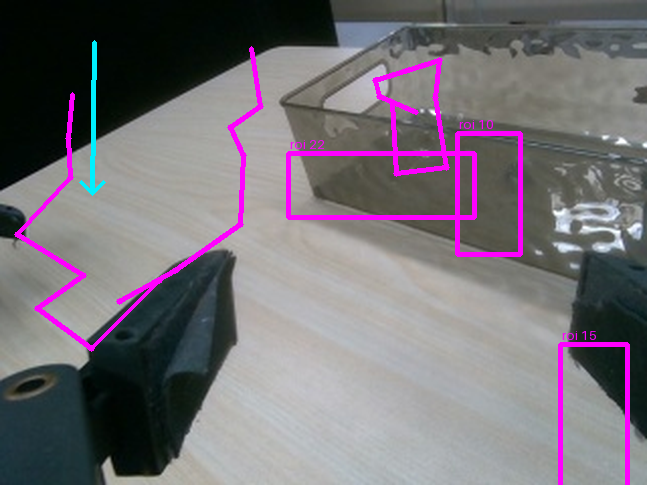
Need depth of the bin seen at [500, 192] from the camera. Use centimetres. 21.1 cm
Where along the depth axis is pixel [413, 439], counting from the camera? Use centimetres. 18.1 cm
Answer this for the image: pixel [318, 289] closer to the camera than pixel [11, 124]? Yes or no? yes
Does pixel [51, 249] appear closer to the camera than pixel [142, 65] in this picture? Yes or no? yes
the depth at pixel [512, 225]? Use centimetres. 21.9 cm
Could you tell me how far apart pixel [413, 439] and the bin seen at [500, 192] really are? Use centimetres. 12.2 cm
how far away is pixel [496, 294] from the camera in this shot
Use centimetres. 22.5 cm
